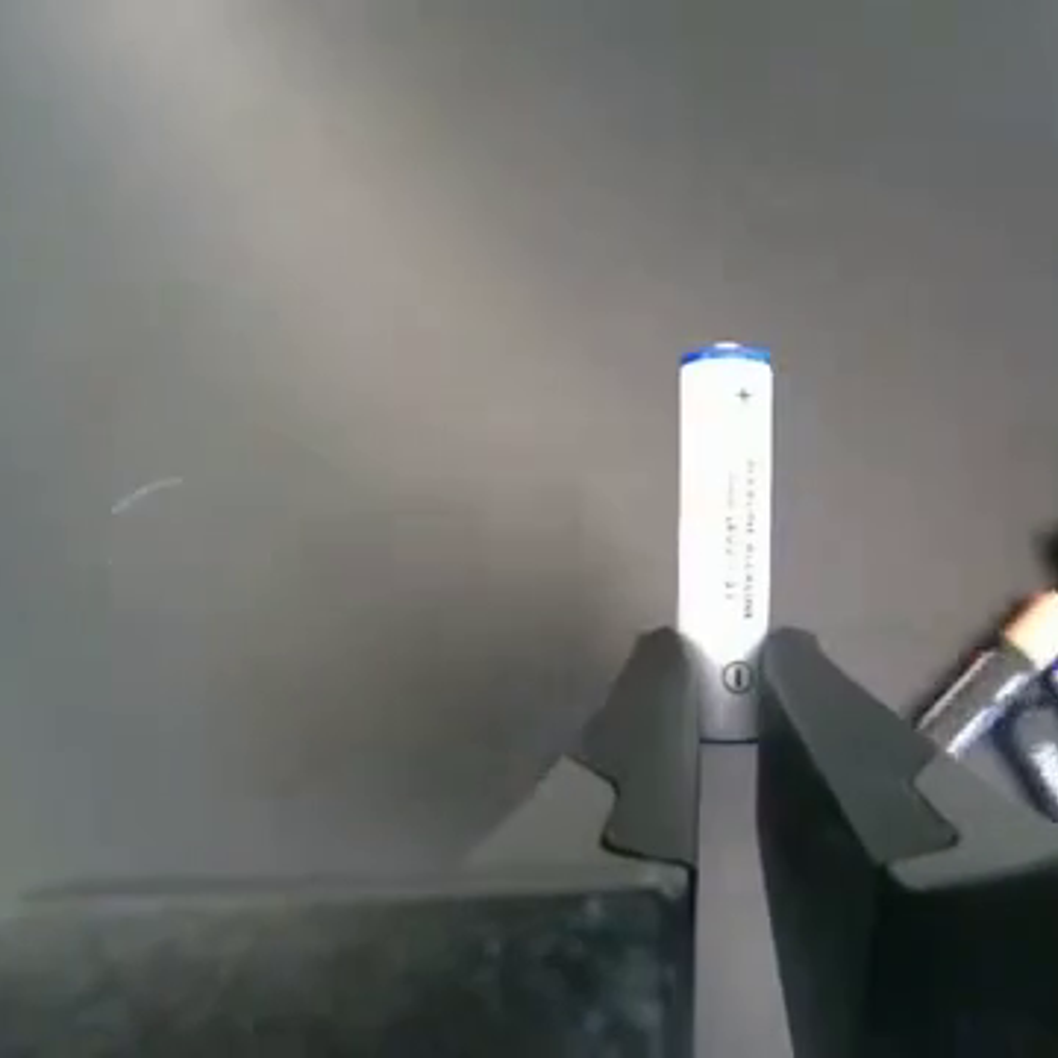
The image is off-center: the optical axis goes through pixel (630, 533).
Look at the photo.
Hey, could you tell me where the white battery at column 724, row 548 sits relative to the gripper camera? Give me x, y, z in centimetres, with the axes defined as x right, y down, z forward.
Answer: (1.1, 0.3, 10.6)
